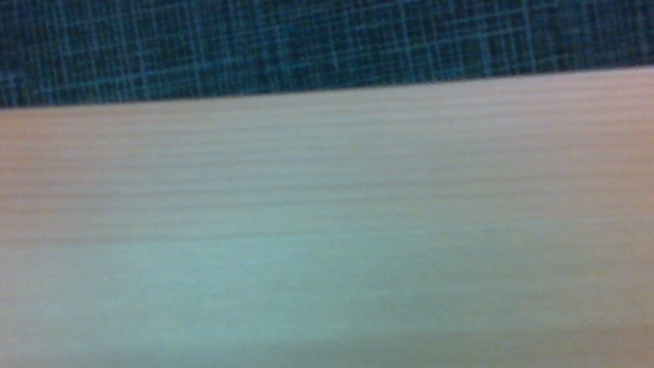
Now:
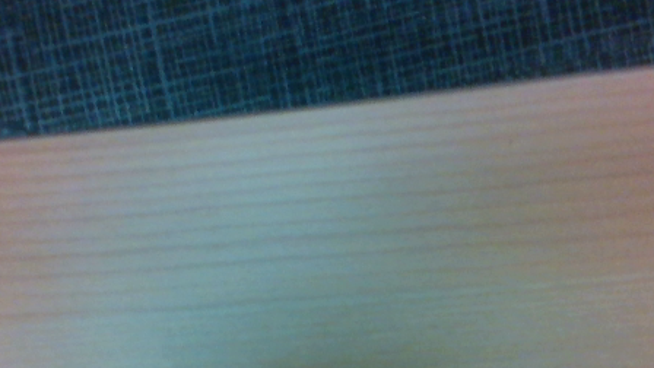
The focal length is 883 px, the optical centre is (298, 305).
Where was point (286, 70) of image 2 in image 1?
hidden
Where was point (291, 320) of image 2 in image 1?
[286, 250]
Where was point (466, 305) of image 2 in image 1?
[419, 243]
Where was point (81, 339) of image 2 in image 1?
[123, 260]
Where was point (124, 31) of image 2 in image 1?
[118, 79]
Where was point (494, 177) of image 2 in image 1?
[442, 148]
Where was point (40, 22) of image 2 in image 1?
[41, 67]
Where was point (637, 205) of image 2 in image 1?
[544, 173]
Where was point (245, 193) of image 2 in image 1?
[256, 153]
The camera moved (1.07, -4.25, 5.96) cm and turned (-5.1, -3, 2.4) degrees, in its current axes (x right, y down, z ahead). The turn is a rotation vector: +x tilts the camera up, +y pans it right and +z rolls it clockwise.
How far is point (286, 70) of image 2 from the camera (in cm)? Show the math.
In image 1: hidden, so can't triangulate
Estimated depth ~ 67.3 cm
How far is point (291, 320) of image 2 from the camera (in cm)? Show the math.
In image 1: (286, 250)
Lens distortion: small
Corrected for the turn = (286, 250) rotated by (5.1, 3, -2.4) degrees = (328, 170)
Parallax in y = 170 - 320 = -150 px
Pixels from centre = 170 - 305 = -135 px
Depth = (focal length * move down - pixels from centre * move ahead) / parallax = (883 * (-4.25) - (-135) * 5.96) / (-150) = (-3752.75 - (-804.6)) / (-150) = -2948.15 / (-150) = 19.7 cm
